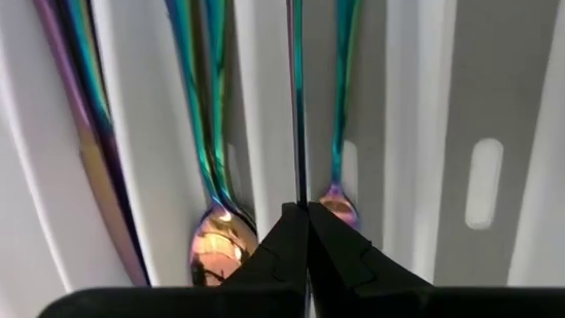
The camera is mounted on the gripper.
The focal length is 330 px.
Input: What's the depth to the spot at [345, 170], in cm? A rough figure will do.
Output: Roughly 15 centimetres.
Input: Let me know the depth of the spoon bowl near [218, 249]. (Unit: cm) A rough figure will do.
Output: 16 centimetres or so.
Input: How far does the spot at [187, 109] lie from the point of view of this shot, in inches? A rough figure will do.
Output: Somewhere near 6 inches.
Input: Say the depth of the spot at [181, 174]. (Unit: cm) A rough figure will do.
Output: Maybe 16 centimetres.
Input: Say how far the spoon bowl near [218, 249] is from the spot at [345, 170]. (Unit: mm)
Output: Approximately 73 millimetres.
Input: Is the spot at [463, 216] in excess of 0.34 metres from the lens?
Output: No
